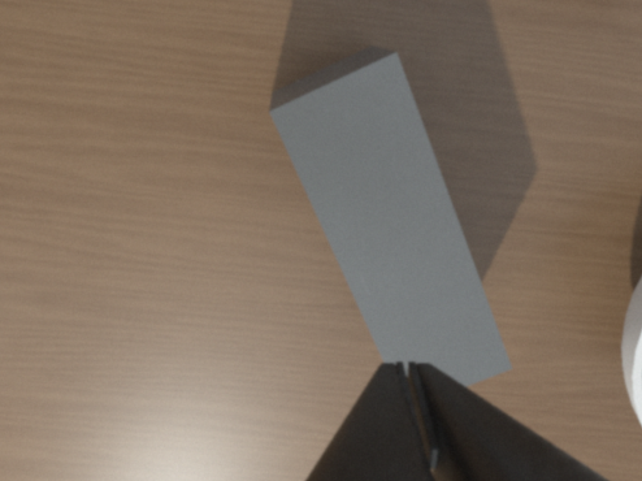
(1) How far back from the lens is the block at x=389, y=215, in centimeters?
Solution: 16.8 cm
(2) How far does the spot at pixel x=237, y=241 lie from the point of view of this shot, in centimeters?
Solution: 21.5 cm
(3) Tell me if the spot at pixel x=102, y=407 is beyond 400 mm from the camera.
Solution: no
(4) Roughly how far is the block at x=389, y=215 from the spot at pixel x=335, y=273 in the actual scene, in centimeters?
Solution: 5.8 cm
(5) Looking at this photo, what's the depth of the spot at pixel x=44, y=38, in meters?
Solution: 0.190 m
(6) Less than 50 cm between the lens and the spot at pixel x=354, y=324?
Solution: yes
